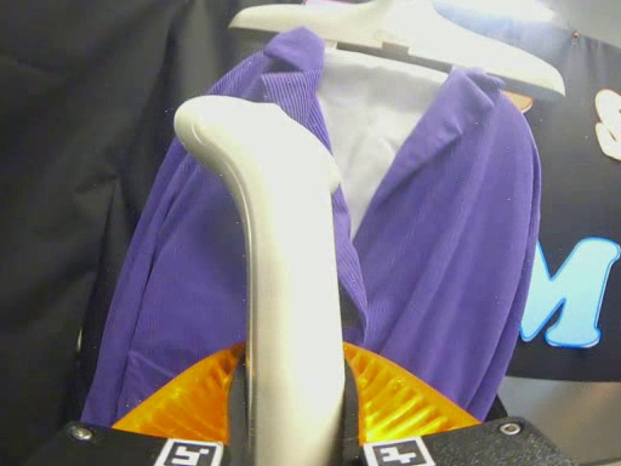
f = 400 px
### Determine whether the purple jacket at (x=450, y=240) is positioned at a distance of less than 80 centimetres from the camera.
1. No
2. Yes
2

### Determine whether the garment steamer at (x=286, y=301) is positioned at a distance of less than 5 centimetres from the camera.
1. Yes
2. No
2

### Determine whether the surface at (x=228, y=6) is positioned at a distance of less than 200 centimetres from the camera.
1. No
2. Yes
2

### Determine whether the surface at (x=360, y=30) is positioned at a distance of less than 10 centimetres from the camera.
1. No
2. Yes
1

